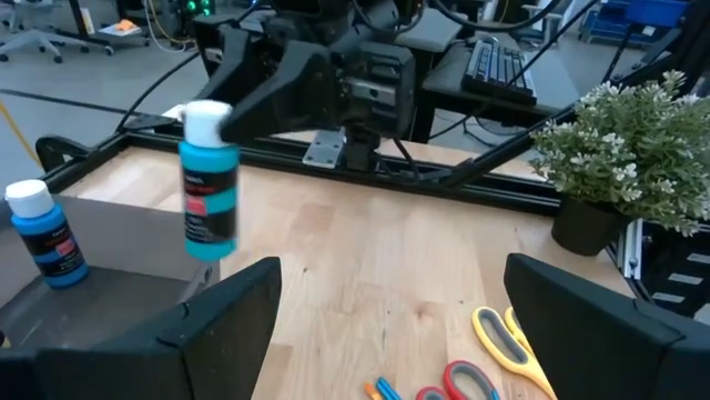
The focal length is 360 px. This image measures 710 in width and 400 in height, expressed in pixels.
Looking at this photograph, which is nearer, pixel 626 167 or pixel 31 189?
pixel 31 189

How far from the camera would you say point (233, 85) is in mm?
237

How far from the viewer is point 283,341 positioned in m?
0.321

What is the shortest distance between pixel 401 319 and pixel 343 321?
0.188ft

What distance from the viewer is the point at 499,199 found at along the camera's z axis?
0.529 m

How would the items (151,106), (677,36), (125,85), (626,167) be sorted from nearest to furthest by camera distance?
1. (626,167)
2. (677,36)
3. (151,106)
4. (125,85)

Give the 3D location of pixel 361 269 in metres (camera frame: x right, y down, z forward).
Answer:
(0.003, 0.073, 0.403)

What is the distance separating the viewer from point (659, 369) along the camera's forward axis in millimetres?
58

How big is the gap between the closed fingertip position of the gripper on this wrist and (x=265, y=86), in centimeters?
15.4

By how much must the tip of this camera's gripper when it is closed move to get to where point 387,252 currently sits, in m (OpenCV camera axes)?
(0.025, 0.039, 0.320)

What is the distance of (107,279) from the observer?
0.348 m

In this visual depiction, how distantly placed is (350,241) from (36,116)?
2946mm

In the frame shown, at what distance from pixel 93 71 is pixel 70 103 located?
77.1cm

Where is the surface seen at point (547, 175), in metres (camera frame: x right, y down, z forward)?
(0.225, -0.034, 0.425)

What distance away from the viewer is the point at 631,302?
7.2cm

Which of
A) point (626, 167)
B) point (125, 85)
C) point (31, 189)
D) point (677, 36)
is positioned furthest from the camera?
point (125, 85)

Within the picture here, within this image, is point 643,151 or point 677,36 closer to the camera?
point 643,151

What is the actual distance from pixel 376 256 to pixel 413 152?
11.01 inches

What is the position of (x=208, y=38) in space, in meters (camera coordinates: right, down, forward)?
(-0.115, -0.127, 0.274)

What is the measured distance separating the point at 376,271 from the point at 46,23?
15.859 feet

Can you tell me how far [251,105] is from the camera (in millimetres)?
207

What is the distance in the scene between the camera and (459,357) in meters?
0.326

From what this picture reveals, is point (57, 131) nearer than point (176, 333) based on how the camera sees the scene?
No

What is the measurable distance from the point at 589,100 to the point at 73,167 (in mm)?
634

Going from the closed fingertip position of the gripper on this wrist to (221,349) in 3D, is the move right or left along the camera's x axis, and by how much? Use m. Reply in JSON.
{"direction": "left", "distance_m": 0.037}

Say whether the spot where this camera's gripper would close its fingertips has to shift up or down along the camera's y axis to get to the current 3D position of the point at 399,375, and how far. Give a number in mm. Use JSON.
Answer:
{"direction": "down", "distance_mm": 127}

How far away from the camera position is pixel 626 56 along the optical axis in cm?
355.2
